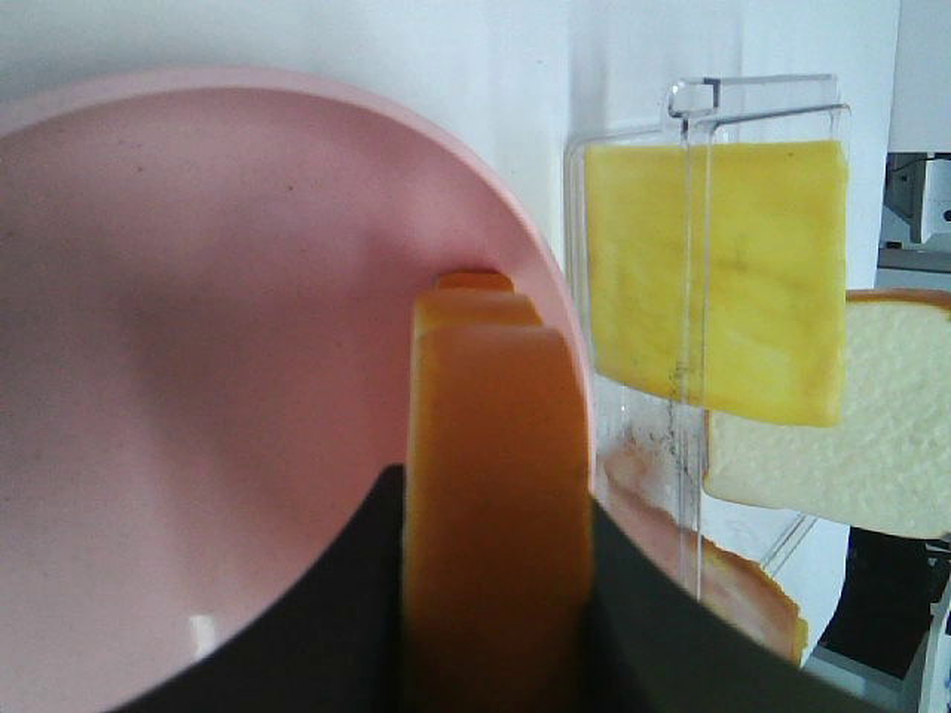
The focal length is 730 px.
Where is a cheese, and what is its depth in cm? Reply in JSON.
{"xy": [767, 349], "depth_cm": 21.1}
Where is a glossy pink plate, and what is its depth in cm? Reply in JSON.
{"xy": [223, 236], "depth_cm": 14.7}
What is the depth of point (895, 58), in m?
0.518
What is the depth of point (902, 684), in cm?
154.8
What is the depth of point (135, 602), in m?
0.147
